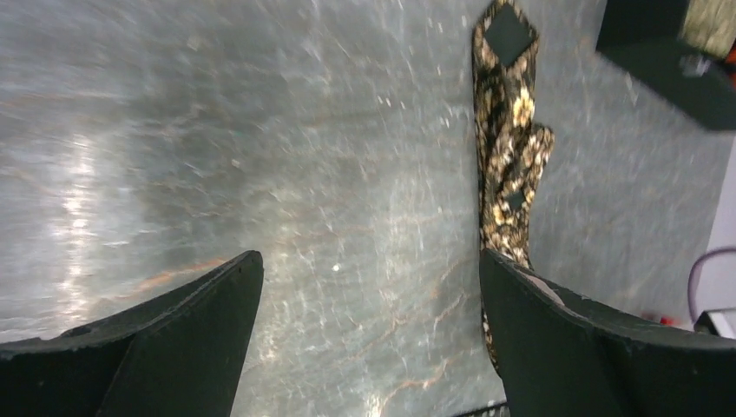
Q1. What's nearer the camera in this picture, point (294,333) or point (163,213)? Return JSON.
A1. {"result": "point (163,213)"}

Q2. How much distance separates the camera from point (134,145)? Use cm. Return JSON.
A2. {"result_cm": 20.9}

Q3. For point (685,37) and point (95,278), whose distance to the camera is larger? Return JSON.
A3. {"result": "point (685,37)"}

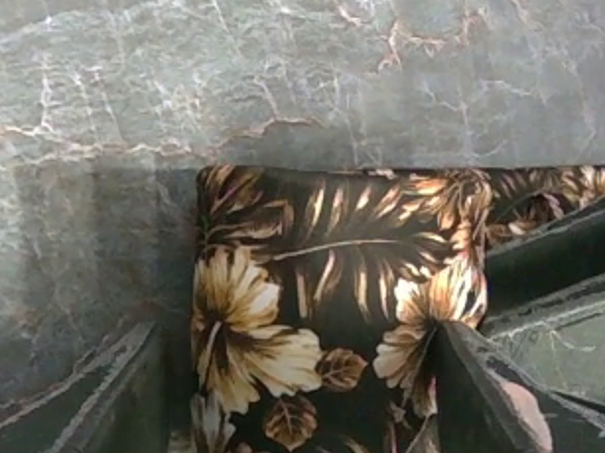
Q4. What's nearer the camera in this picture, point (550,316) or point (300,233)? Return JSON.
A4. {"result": "point (300,233)"}

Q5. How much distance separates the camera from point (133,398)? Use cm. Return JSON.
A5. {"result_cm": 11.2}

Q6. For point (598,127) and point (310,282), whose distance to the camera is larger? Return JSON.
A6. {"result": "point (598,127)"}

